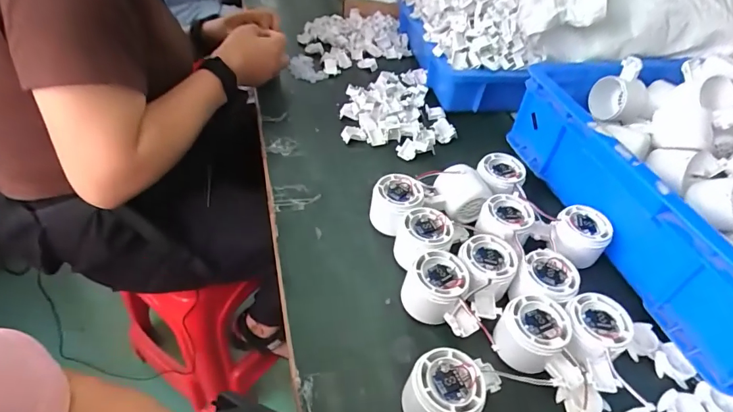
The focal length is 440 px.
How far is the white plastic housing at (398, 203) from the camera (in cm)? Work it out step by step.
Endpoints: (393, 173), (393, 236)
True size ~ 7.4 cm
Size in pixels = 236 - 173 = 63 px
Depth = focal length * true size / size in pixels = 440 * 7.4 / 63 = 51.7 cm
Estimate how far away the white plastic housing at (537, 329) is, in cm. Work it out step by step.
Endpoints: (492, 334), (572, 334)
True size ~ 7.3 cm
Size in pixels = 572 - 492 = 80 px
Depth = focal length * true size / size in pixels = 440 * 7.3 / 80 = 40.1 cm
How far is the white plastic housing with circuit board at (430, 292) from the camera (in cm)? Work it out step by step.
Endpoints: (457, 257), (412, 317)
True size ~ 7.5 cm
Size in pixels = sqrt((457 - 412)**2 + (317 - 257)**2) = 75 px
Depth = focal length * true size / size in pixels = 440 * 7.5 / 75 = 44.0 cm
